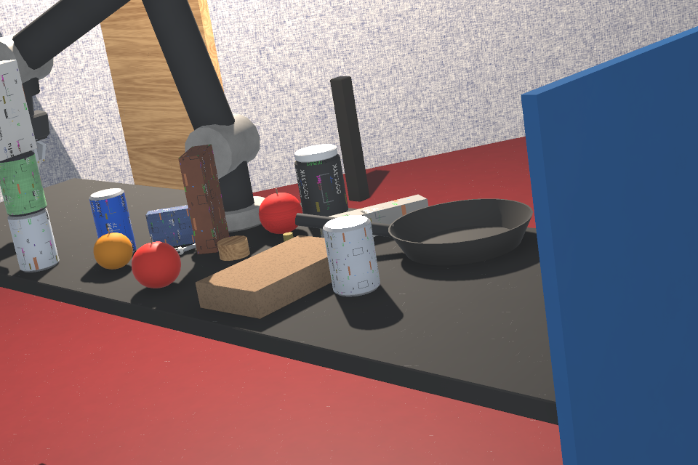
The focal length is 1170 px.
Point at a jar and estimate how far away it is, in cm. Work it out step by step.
Position in the image: (321, 180)
Opposite edges: (298, 184), (343, 177)
Apparent span = sqrt((343 - 298)^2 + (184 - 177)^2) = 46 px
Actual span ≈ 8.5 cm
Distance from the camera = focal length * actual span / apparent span = 1170 * 8.5 / 46 = 216.2 cm
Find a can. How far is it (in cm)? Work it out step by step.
Position in the image: (33, 241)
Opposite edges: (27, 215), (40, 270)
Apparent span = sqrt((40 - 27)^2 + (270 - 215)^2) = 57 px
Actual span ≈ 10.7 cm
Distance from the camera = focal length * actual span / apparent span = 1170 * 10.7 / 57 = 219.6 cm
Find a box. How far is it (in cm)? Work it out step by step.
Position in the image: (267, 279)
Opposite edges: (208, 309), (327, 255)
Apparent span = sqrt((327 - 208)^2 + (309 - 255)^2) = 131 px
Actual span ≈ 20.5 cm
Distance from the camera = focal length * actual span / apparent span = 1170 * 20.5 / 131 = 183.1 cm
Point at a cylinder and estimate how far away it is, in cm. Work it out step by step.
Position in the image: (233, 248)
Opposite edges: (219, 250), (248, 245)
Apparent span = sqrt((248 - 219)^2 + (250 - 245)^2) = 29 px
Actual span ≈ 5.3 cm
Distance from the camera = focal length * actual span / apparent span = 1170 * 5.3 / 29 = 213.8 cm
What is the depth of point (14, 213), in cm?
215.4
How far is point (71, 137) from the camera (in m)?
5.056
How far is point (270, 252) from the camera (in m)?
1.923
